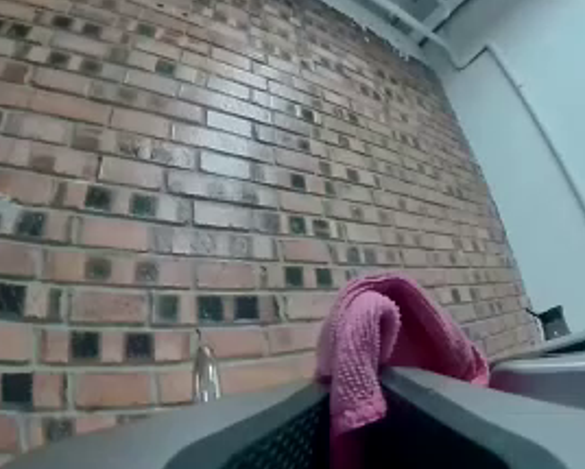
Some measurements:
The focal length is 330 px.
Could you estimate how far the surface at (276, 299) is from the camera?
about 0.64 metres
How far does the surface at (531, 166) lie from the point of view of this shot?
about 1.25 metres
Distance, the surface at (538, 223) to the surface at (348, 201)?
about 1.00 metres
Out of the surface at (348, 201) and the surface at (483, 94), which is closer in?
the surface at (348, 201)
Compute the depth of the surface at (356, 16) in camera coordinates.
about 1.45 metres
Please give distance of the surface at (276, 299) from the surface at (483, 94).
about 1.59 metres
